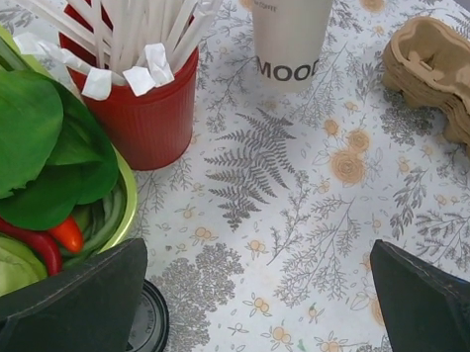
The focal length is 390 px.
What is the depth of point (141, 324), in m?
0.348
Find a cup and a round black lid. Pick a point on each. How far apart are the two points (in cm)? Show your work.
Cup: at (291, 11), depth ~ 34.5 cm
Round black lid: at (149, 327), depth ~ 34.8 cm
Gap across the image ~ 31.1 cm
Depth gap = 34.8 - 34.5 = 0.3 cm
Straight-line distance = sqrt(gap across the image**2 + depth gap**2) = sqrt(31.1**2 + 0.3**2) = 31.1 cm
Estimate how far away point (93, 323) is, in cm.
10.5
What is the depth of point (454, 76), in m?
0.472
